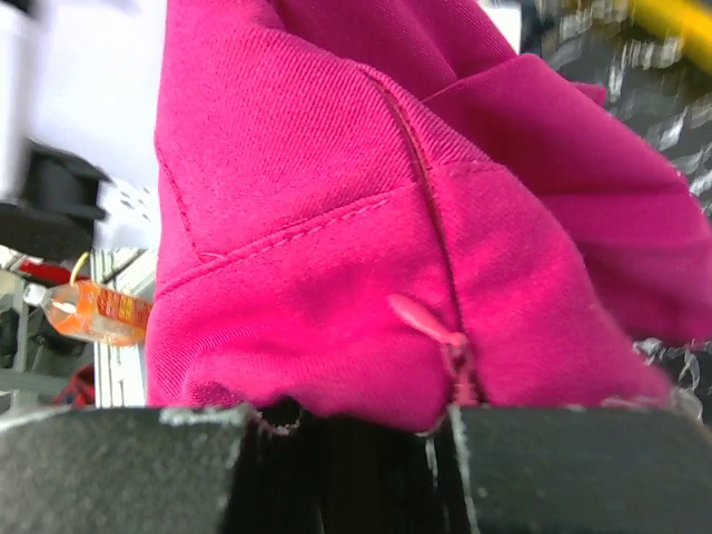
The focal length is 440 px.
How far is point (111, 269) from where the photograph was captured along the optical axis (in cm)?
98.0

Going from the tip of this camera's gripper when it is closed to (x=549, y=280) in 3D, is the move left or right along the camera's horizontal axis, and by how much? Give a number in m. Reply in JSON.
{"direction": "right", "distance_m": 0.038}

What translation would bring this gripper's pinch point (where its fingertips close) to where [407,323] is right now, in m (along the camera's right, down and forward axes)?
(0.011, -0.009, -0.065)

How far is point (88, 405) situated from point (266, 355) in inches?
59.07

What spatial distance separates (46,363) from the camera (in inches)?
91.98

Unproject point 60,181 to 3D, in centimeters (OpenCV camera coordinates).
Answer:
(-28.5, -8.5, 40.9)

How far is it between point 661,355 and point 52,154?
0.623 metres

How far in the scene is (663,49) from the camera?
54.5 centimetres

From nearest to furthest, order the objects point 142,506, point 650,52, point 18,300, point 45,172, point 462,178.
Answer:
point 142,506 → point 462,178 → point 45,172 → point 650,52 → point 18,300

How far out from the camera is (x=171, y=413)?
0.112ft

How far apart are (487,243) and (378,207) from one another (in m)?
0.022

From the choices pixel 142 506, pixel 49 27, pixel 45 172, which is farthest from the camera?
pixel 45 172

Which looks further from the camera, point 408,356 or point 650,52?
point 650,52

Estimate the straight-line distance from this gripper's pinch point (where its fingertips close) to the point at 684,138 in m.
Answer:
0.537

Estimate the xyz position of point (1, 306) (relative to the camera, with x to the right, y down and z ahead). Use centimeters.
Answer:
(-201.3, 19.5, 241.5)

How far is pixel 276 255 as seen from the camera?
87 millimetres

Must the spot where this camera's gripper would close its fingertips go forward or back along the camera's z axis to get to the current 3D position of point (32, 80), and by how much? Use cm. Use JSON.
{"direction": "forward", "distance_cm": 16.0}

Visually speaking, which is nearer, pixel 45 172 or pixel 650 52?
pixel 45 172

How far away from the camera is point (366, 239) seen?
8.3 cm

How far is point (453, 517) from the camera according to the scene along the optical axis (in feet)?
0.119

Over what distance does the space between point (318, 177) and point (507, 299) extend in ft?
0.143

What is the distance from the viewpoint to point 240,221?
0.301 feet

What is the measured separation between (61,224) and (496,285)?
0.435 meters

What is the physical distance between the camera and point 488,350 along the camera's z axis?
83 millimetres

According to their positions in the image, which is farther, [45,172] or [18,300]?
[18,300]

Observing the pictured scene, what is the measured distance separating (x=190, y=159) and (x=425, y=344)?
65mm

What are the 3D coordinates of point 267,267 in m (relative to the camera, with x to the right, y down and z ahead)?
(-0.018, -0.001, 0.087)
